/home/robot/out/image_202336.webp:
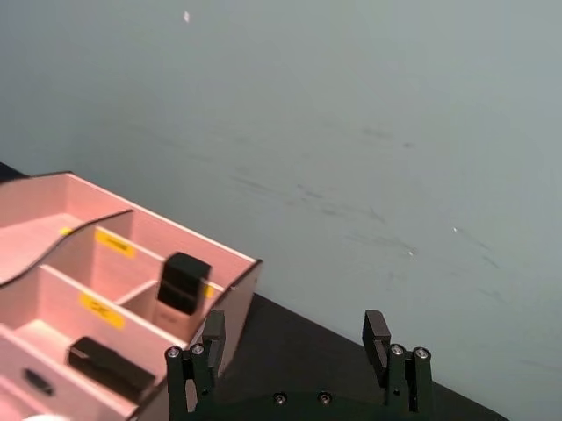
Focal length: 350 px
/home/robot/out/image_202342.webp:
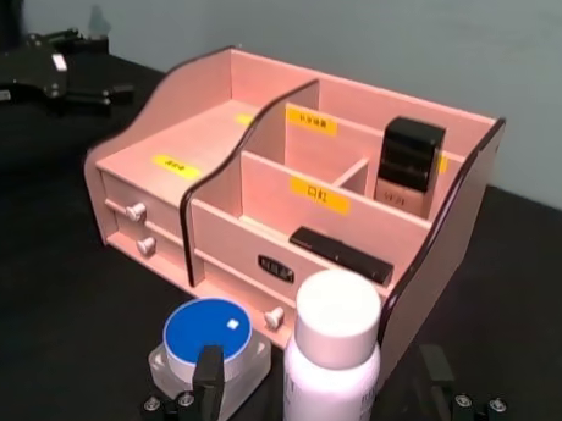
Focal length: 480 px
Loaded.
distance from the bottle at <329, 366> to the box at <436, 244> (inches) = 5.4
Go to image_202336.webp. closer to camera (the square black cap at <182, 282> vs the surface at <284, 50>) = square black cap at <182, 282>
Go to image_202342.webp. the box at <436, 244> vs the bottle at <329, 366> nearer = bottle
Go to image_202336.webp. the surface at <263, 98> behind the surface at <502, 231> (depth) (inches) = 2.7
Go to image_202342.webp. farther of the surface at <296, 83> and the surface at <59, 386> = surface at <296, 83>
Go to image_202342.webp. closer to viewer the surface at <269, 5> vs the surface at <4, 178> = surface at <4, 178>
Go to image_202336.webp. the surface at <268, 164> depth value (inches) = 19.8
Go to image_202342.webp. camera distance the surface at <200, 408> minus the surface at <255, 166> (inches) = -9.2
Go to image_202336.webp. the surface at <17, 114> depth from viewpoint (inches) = 26.4
